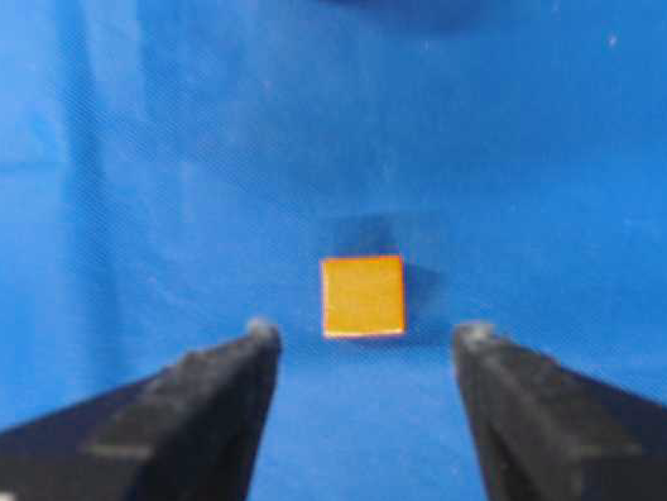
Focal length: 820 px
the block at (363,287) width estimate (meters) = 0.026
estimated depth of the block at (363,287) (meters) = 0.262
